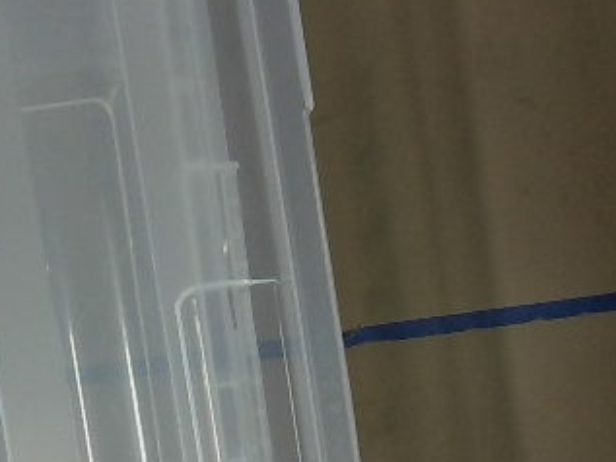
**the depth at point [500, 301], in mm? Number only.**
507

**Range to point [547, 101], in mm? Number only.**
513

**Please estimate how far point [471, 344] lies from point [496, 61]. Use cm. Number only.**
15

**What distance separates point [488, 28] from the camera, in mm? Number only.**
510

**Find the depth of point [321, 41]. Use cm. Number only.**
50

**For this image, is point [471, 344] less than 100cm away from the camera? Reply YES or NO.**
YES

